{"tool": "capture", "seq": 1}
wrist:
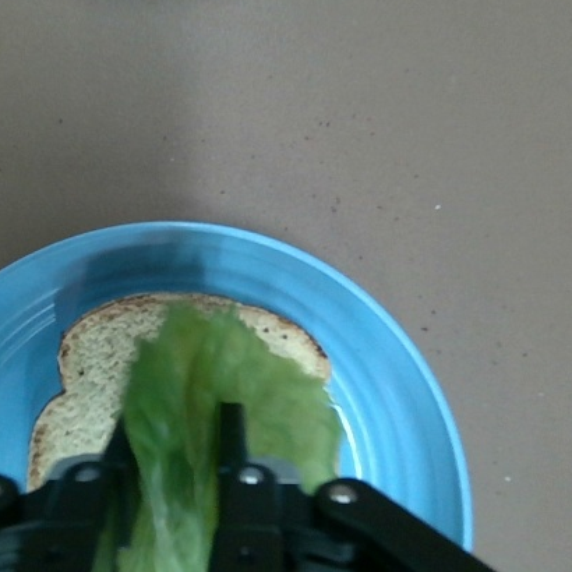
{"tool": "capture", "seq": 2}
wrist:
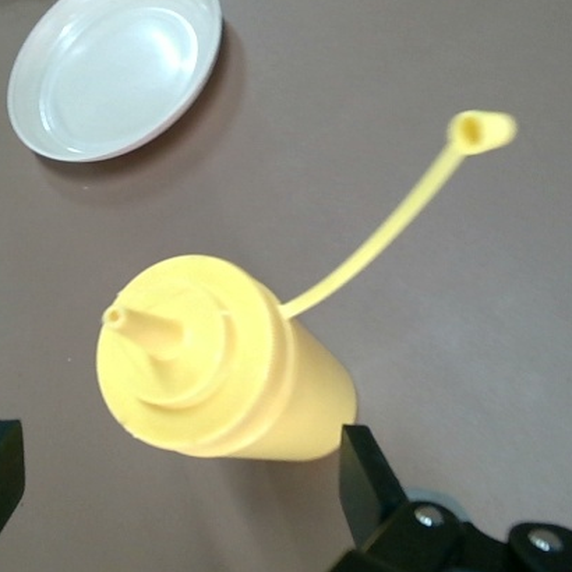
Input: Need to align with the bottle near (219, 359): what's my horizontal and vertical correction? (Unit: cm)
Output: 1.0 centimetres right, 2.7 centimetres up
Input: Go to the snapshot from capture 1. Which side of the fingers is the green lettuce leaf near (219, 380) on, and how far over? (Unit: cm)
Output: 1.0 centimetres right
